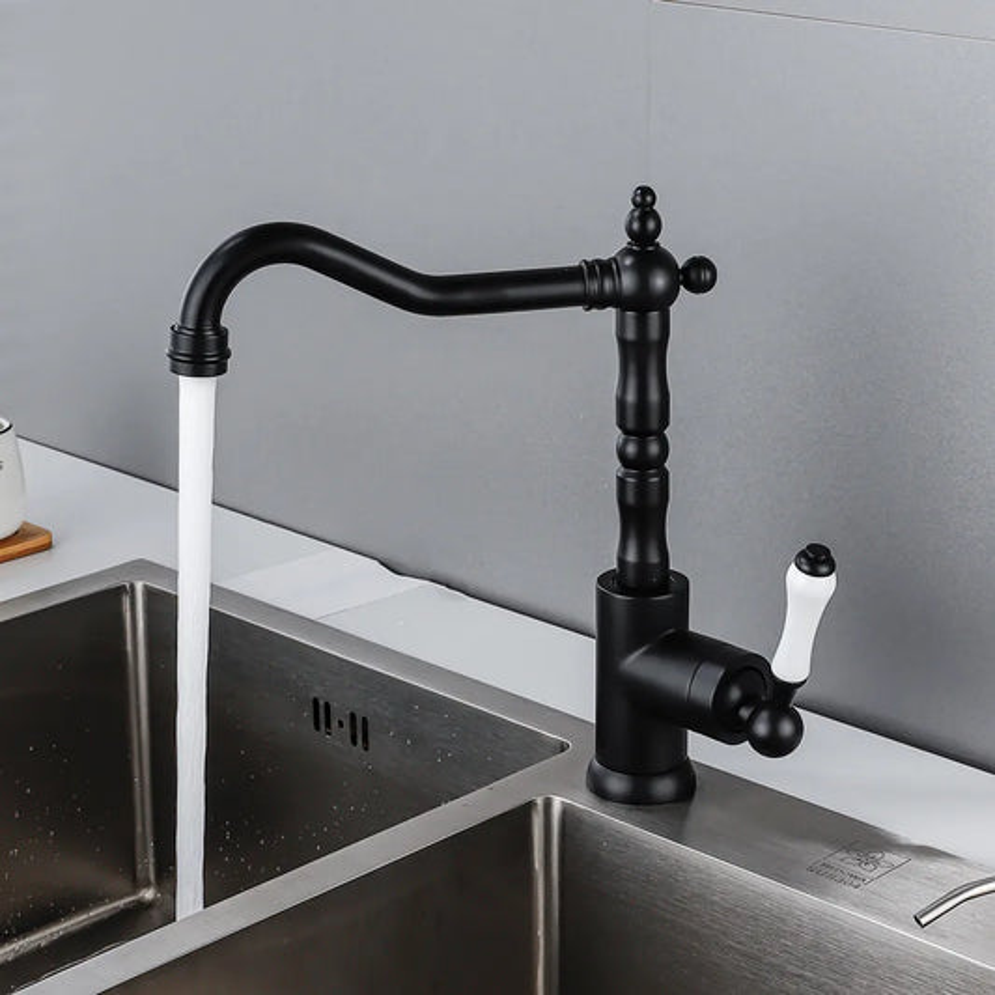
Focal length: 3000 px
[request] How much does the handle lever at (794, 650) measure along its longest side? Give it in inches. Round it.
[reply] About 4 inches.
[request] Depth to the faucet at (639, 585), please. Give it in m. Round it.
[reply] Roughly 1.45 meters from the viewpoint.
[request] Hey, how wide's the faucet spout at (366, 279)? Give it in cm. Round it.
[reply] 2 centimeters
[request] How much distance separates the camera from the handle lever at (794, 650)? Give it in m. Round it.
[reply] The handle lever at (794, 650) sits about 1.41 meters away.
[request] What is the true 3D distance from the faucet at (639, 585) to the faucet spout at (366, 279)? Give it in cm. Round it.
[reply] That's roughly 20 centimeters.
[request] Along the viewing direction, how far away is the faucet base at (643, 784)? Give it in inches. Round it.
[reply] 58 inches.
